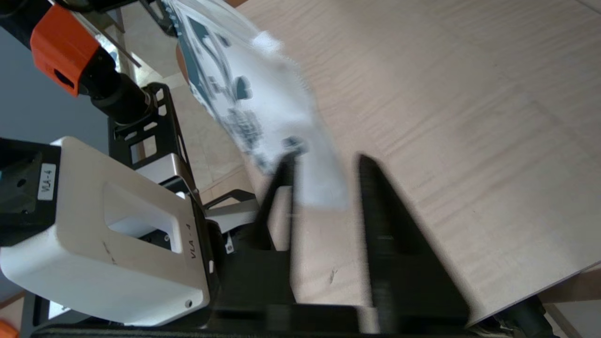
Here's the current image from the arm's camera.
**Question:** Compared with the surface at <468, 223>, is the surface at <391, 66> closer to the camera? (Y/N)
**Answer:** N

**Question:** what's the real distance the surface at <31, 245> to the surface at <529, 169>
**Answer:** The distance is about 41.1 centimetres.

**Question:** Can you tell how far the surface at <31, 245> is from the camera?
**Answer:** It's roughly 25.9 centimetres from the lens.

